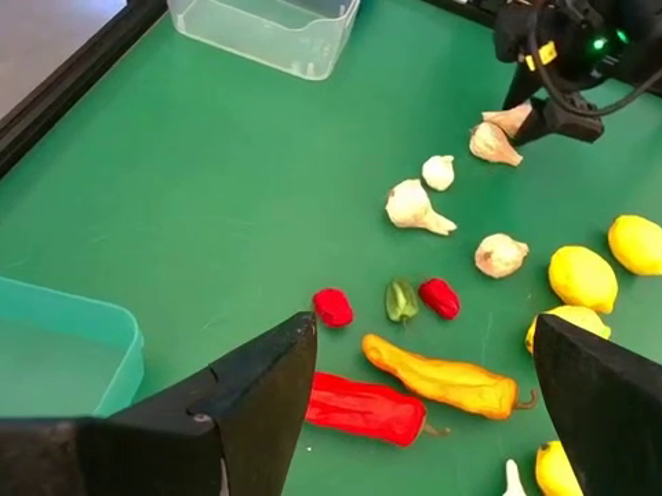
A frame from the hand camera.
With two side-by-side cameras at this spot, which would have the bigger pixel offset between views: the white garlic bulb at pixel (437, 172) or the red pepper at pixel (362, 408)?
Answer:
the red pepper
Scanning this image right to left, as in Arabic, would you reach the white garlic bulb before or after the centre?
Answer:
before
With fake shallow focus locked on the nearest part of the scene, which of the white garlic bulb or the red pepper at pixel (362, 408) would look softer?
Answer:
the white garlic bulb
